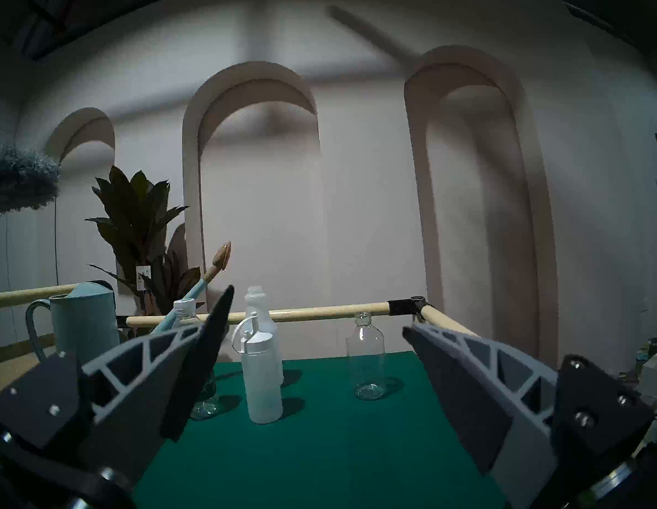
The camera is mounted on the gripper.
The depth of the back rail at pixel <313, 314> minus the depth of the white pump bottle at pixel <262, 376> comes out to 21 cm.
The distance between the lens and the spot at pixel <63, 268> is 166 cm.
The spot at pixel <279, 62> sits 145 cm from the camera.
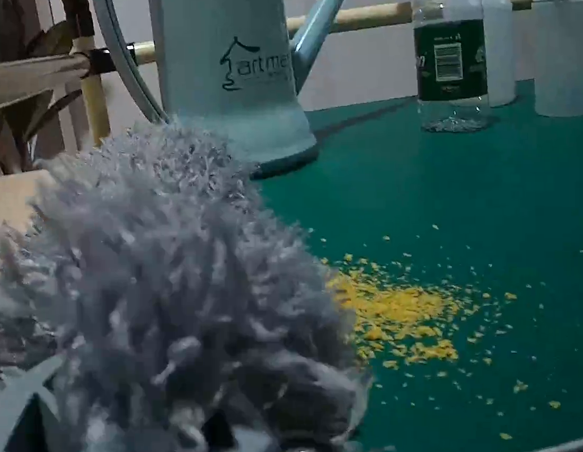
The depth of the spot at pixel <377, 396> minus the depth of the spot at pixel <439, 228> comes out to -13 cm.
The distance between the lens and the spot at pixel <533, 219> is 30 cm.
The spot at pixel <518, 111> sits 56 cm from the camera.
